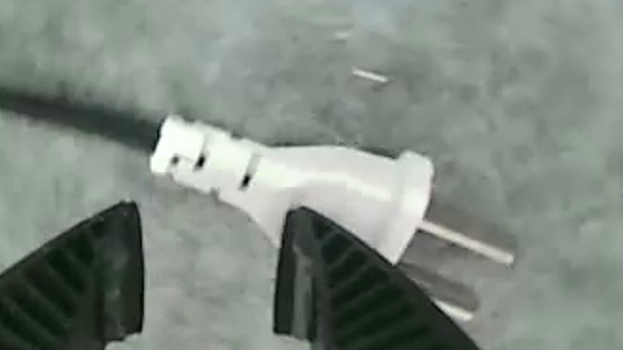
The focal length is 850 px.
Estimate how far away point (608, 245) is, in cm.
12.6
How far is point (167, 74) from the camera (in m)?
0.120
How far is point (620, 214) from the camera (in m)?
0.123
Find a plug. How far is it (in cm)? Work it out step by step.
Position in the image: (377, 195)
Edge pixels: (162, 124), (508, 264)
Size in the image = √((508 − 162)² + (264 − 124)²) = 373 px
Actual size ≈ 5.7 cm
Depth = focal length × actual size ÷ size in the image = 850 × 5.7 ÷ 373 = 13.0 cm
